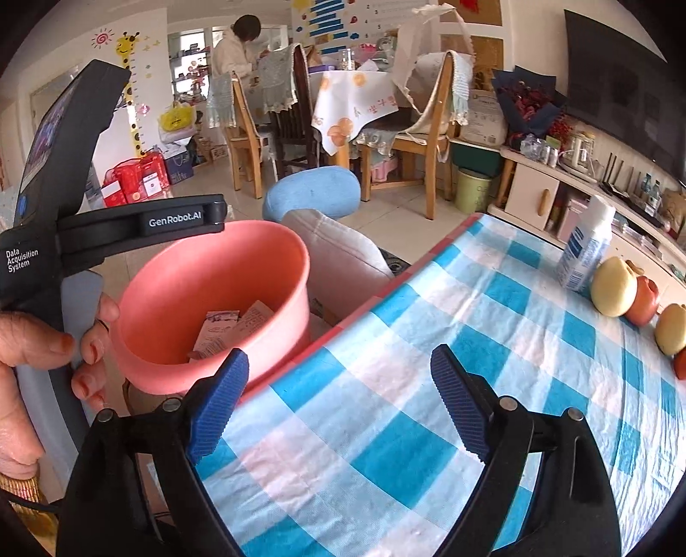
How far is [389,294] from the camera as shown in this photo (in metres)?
0.263

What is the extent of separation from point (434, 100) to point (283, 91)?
729 mm

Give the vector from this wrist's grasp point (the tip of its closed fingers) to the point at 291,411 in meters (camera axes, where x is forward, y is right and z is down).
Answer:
(0.048, -0.037, 0.062)

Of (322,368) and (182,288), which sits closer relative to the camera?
(322,368)

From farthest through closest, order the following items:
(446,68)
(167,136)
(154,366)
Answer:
(167,136) → (446,68) → (154,366)

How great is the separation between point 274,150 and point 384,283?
151.6cm

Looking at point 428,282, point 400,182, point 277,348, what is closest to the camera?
point 277,348

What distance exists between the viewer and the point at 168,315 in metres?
0.283

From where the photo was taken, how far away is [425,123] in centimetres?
103.8

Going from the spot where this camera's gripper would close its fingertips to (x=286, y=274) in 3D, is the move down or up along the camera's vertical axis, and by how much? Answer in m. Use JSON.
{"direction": "up", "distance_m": 0.043}

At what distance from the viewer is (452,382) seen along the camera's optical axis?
0.286ft

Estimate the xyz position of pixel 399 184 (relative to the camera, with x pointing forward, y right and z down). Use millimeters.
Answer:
(1687, 417, -653)

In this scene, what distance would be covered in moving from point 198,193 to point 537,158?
7.913 ft

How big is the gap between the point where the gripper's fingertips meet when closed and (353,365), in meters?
0.087

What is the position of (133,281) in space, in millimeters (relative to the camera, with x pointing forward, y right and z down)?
(229, -230, 2)

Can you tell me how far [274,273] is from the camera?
0.315 m

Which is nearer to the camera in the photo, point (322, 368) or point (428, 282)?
point (322, 368)

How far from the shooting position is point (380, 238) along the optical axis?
3.989 ft

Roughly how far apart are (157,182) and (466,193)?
2.780 meters

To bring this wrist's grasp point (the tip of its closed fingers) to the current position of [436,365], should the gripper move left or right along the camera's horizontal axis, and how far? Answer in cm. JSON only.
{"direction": "right", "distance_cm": 4.1}

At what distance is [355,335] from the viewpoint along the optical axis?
22.6 centimetres

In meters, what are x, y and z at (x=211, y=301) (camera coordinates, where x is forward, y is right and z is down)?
(0.338, -0.178, 0.030)

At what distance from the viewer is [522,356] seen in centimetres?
19.9

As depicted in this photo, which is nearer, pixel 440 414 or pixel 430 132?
pixel 440 414

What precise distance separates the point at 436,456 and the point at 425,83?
1.619 metres

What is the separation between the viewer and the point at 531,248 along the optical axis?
33.8 cm

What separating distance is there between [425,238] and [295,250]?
105.5 centimetres
